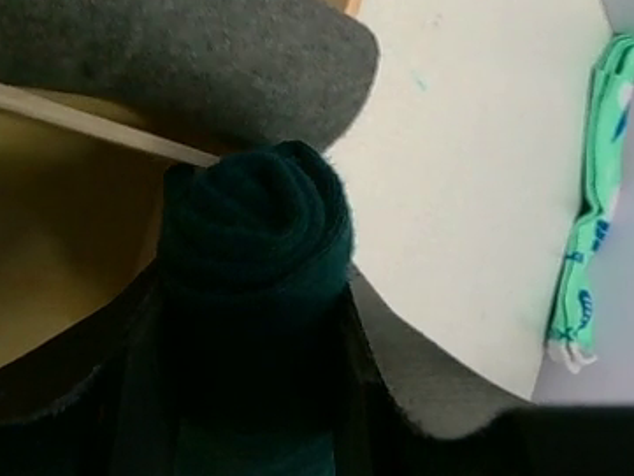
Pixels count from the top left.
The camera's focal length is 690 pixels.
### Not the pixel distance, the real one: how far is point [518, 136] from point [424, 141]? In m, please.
Just about 0.166 meters.

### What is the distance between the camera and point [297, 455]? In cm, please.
It's 13.9 centimeters away.

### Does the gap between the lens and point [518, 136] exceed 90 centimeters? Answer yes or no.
no

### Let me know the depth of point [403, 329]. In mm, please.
Roughly 102 millimeters from the viewpoint.

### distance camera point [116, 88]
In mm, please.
It's about 141 millimeters away.

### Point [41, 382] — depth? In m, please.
Roughly 0.079 meters from the viewpoint.

